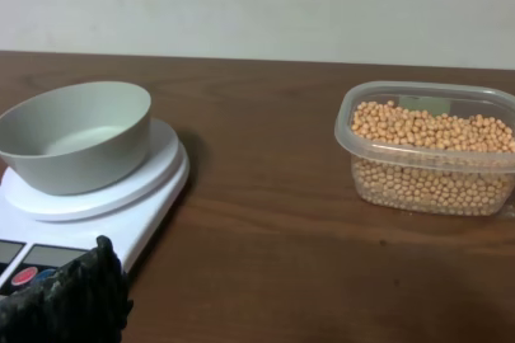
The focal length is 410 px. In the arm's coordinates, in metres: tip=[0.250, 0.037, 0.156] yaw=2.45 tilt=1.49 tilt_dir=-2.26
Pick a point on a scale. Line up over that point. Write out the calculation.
Scale: pixel (28, 230)
Going straight down, the gripper lands: below the picture
Offset right in the picture ≈ -0.219 m
Offset up in the picture ≈ 0.163 m
Picture right, in the arm's axes = (cos(yaw), sin(yaw)) = (cos(2.45), sin(2.45)) = (-0.770, 0.638)
Picture up, in the arm's axes = (-sin(yaw), cos(yaw)) = (-0.638, -0.770)
Move = offset right · picture right + offset up · picture up = -0.219 · (-0.770, 0.638) + 0.163 · (-0.638, -0.770) = (0.065, -0.265) m
Goal = tip + move = (0.250, 0.037) + (0.065, -0.265) = (0.315, -0.228) m
Distance to move = √(0.065² + (-0.265)²) = 0.273 m
Lined up before moving (within 0.02 m)? 0.273 ≥ 0.02, so no
